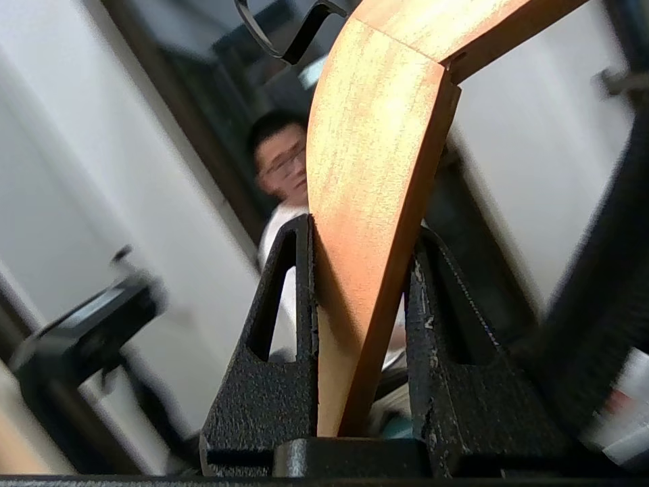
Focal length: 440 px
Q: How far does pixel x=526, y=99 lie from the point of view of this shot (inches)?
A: approx. 50 inches
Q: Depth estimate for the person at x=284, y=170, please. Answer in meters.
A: approx. 1.13 meters
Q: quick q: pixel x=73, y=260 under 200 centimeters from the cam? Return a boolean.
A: true
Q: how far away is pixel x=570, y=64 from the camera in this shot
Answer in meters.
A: approx. 1.25 meters
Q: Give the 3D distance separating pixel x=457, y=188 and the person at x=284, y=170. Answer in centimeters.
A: approx. 61 centimeters
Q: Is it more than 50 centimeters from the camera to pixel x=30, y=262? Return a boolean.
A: true
